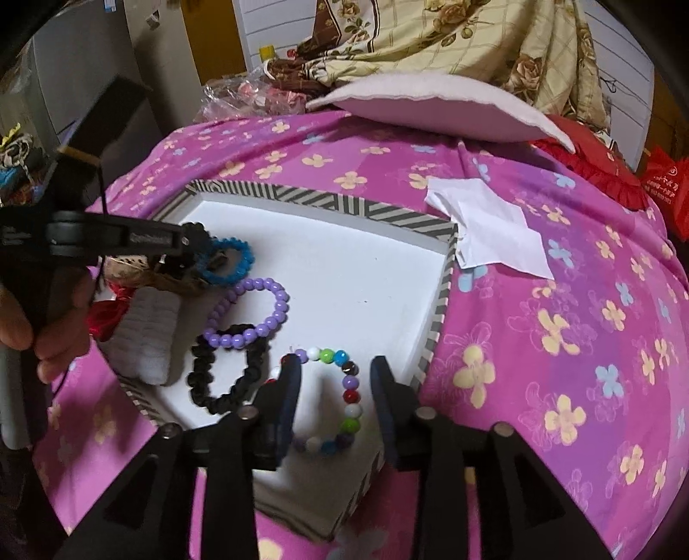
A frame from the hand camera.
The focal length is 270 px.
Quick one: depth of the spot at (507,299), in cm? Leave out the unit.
18.4
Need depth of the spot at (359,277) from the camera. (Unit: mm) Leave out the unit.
212
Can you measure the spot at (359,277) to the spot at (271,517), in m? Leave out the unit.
0.179
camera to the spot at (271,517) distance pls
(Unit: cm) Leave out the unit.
9.0
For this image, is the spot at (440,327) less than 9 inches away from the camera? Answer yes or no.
yes
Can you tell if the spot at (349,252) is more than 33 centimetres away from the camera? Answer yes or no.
no
